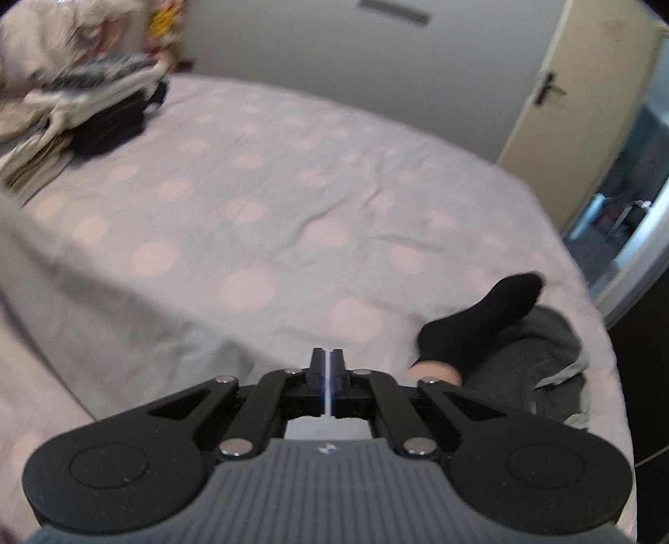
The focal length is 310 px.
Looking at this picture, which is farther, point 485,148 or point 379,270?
point 485,148

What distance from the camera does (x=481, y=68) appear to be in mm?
1329

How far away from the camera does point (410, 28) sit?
4.264 ft

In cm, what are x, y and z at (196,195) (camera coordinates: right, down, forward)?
(-23.3, -15.5, 50.3)

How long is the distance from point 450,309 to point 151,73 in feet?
2.927

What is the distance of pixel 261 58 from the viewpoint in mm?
1576

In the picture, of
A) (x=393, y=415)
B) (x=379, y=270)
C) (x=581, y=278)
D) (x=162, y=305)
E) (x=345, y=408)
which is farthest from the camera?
(x=581, y=278)

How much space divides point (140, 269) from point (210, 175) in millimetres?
260

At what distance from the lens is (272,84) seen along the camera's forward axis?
168.4cm

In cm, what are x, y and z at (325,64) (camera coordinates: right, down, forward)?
(-2.7, -131.3, 155.1)

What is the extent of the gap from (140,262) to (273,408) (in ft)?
1.310

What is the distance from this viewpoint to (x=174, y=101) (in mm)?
810

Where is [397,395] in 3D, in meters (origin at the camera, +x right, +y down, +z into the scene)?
(0.019, 0.031, 0.082)

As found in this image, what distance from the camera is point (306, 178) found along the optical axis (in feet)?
2.042

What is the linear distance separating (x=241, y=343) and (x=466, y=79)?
1863 millimetres

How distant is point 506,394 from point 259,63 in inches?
82.65

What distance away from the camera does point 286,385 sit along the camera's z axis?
0.313ft

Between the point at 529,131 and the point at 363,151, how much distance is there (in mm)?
1376

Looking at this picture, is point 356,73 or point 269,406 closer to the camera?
point 269,406

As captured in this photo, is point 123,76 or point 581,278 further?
point 581,278

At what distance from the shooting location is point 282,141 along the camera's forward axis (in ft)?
2.377

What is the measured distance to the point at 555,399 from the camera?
1.216ft

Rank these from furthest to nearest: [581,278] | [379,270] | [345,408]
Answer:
[581,278] > [379,270] > [345,408]
